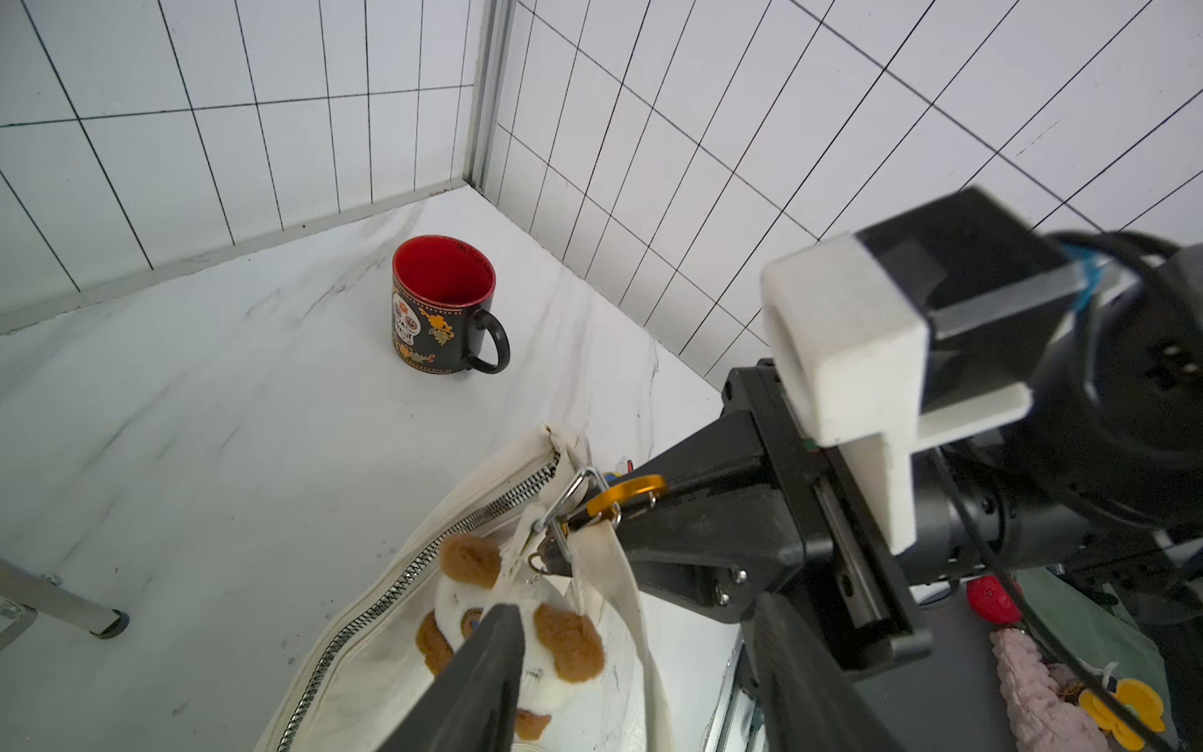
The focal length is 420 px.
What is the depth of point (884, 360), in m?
0.071
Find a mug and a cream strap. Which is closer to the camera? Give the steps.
Mug: pixel (445, 277), depth ≈ 49.1 cm
Cream strap: pixel (599, 559), depth ≈ 13.1 cm
Depths: 13.1 < 49.1
Answer: cream strap
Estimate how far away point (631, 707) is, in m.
0.395
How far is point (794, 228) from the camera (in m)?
0.562
